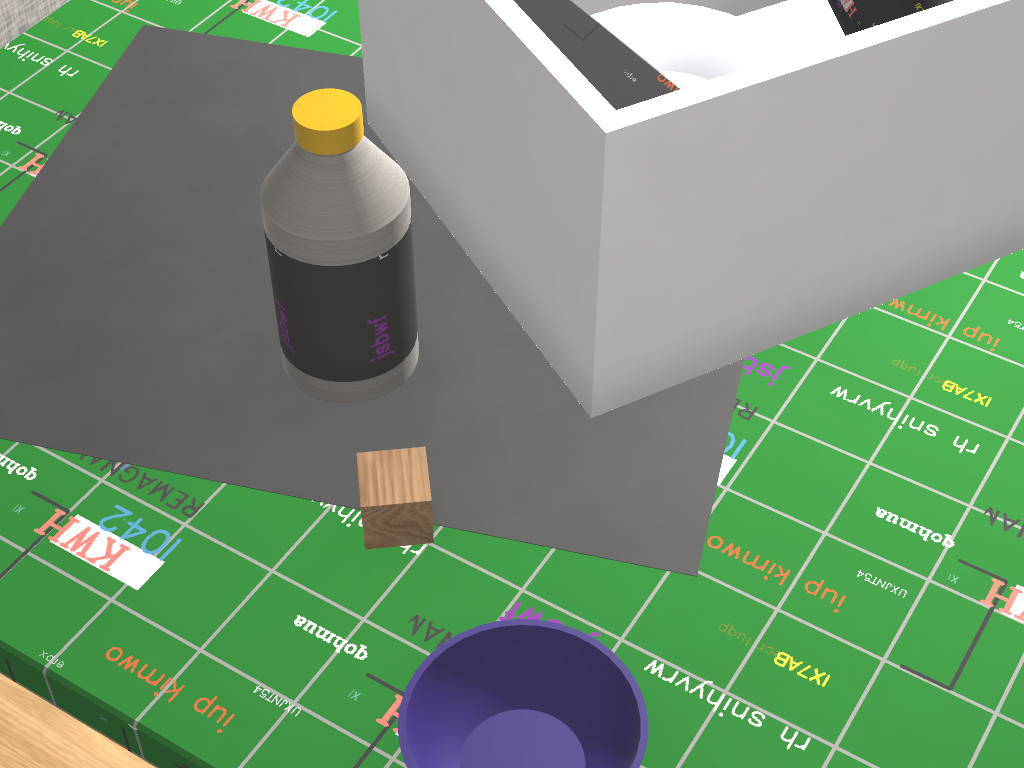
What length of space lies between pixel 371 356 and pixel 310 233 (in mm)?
80

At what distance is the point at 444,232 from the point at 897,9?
0.260 metres

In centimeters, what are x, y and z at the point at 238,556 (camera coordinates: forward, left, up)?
(73.7, 12.1, -7.6)

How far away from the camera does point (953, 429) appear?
790mm

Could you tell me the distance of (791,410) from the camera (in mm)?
799

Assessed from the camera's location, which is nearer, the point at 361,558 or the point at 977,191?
the point at 361,558

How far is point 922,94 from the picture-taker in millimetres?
753

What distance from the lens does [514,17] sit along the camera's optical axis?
2.391 ft

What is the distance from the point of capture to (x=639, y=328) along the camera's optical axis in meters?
0.767

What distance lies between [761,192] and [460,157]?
0.548 ft

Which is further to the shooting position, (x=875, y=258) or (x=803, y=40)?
(x=803, y=40)

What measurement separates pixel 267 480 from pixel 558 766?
201 millimetres

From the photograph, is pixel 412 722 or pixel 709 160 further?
pixel 709 160

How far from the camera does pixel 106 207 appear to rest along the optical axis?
90.2cm

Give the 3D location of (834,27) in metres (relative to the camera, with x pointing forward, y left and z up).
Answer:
(1.015, -0.197, 0.218)

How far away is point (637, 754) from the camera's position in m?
0.629

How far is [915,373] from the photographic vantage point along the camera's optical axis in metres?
0.816
